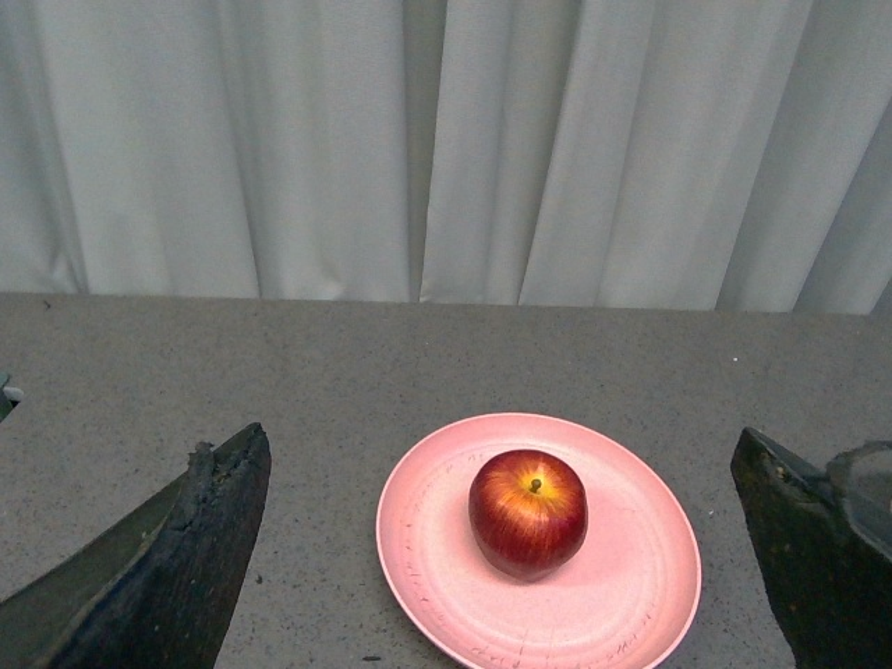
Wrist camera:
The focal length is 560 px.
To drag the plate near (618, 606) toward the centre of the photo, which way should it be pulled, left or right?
Left

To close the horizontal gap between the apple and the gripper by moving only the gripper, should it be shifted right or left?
Right

